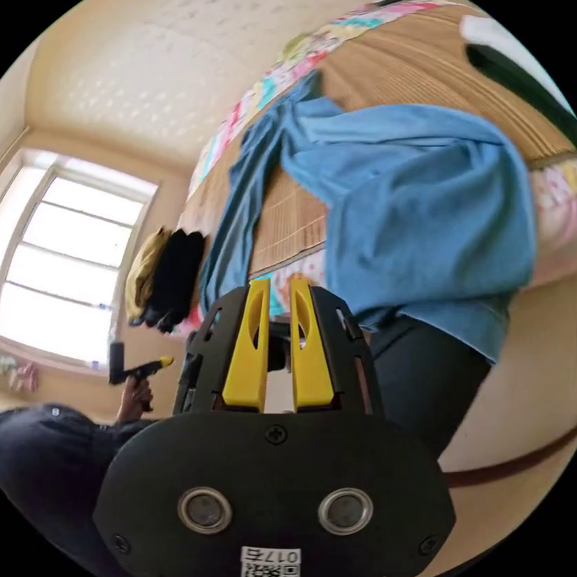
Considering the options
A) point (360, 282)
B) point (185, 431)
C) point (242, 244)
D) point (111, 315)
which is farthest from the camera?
point (111, 315)

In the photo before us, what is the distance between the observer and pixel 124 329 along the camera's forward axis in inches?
51.05

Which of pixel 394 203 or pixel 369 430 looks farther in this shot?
pixel 394 203

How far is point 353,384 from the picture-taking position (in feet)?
0.21

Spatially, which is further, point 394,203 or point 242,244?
point 242,244

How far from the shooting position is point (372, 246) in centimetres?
21.5

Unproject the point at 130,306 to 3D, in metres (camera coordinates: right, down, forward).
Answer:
(-0.624, 0.073, 0.610)

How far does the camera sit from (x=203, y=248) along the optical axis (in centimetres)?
69.5

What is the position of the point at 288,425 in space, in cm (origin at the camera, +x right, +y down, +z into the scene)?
(0.0, 3.8, 4.7)

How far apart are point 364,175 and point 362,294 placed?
0.18 meters

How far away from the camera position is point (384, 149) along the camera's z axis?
223 millimetres

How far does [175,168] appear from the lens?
175.3cm

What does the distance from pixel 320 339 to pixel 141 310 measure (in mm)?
722

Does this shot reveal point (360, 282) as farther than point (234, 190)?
No

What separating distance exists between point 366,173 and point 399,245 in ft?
0.43

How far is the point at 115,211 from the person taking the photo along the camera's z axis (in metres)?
1.46

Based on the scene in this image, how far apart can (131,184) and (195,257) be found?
74.45 inches

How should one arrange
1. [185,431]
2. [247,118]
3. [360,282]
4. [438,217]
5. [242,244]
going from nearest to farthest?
[185,431]
[438,217]
[360,282]
[242,244]
[247,118]

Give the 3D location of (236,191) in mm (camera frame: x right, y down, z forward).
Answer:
(-150, -287, 519)

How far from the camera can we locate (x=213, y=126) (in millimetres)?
1349

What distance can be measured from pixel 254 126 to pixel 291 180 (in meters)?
0.48

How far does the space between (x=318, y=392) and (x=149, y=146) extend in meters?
2.54

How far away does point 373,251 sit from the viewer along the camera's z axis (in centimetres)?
21.5
